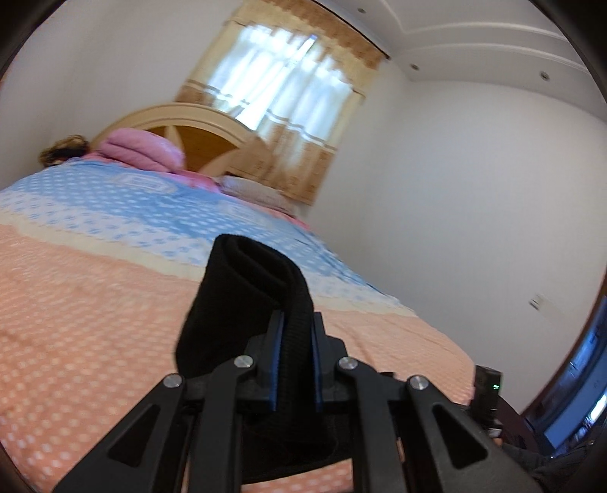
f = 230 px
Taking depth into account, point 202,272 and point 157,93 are 175 centimetres apart.
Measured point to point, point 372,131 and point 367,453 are 260 centimetres apart.
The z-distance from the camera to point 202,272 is 51 centimetres.
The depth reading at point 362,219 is 223 centimetres.
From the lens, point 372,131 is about 210 centimetres away.
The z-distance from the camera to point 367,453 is 4 centimetres.
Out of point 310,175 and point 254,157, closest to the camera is point 254,157.
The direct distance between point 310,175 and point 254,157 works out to 56 centimetres.
